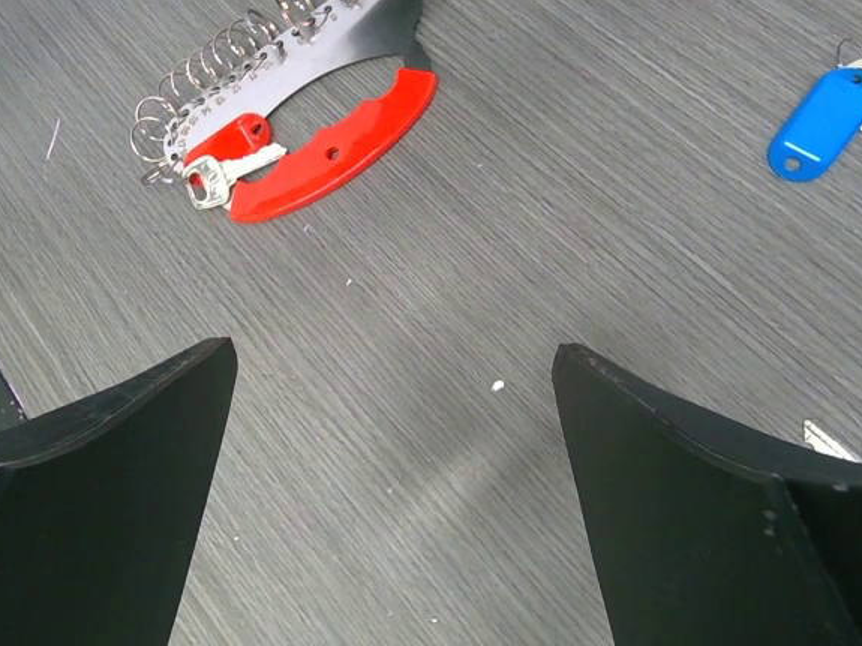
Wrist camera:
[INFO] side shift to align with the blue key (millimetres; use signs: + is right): 170
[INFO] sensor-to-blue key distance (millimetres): 222
